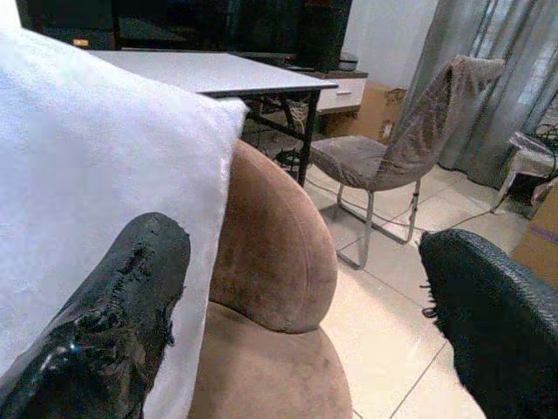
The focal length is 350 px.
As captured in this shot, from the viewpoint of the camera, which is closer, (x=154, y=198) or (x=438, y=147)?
(x=154, y=198)

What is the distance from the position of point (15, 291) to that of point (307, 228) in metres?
0.472

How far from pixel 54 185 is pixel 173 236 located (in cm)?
16.6

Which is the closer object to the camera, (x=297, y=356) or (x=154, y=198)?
(x=154, y=198)

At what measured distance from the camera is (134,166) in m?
0.249

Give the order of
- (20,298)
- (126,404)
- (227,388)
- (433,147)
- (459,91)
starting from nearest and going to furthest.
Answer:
1. (126,404)
2. (20,298)
3. (227,388)
4. (459,91)
5. (433,147)

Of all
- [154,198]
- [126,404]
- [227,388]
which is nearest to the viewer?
[126,404]

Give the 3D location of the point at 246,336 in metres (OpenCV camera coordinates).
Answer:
(-0.062, 0.241, 0.662)

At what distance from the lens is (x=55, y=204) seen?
8.50 inches

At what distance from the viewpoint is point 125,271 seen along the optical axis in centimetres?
7.0

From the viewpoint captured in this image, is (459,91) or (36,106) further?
(459,91)

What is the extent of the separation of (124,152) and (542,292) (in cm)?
24.3

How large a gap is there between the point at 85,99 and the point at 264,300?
0.503 m

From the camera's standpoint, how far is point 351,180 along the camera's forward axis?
4.399 ft

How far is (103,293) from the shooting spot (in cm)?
6.5

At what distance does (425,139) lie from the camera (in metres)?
1.201

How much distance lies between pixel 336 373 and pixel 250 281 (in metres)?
0.225

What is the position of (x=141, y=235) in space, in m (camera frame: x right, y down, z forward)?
(-0.033, 0.007, 0.085)

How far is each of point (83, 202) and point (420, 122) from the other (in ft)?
3.683

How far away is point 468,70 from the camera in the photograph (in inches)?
41.39

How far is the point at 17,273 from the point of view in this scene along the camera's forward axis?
205mm

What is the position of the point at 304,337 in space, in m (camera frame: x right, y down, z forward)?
(0.049, 0.252, 0.687)

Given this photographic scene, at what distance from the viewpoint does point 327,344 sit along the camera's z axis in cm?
69.9
